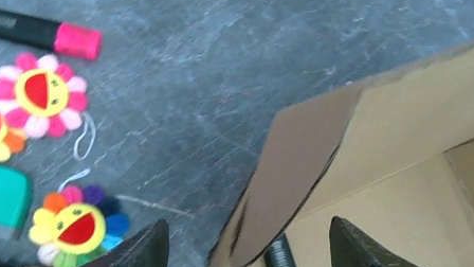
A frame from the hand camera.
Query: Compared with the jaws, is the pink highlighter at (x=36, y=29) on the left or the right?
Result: Left
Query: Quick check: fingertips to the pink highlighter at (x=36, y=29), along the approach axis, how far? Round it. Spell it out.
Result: Nine inches
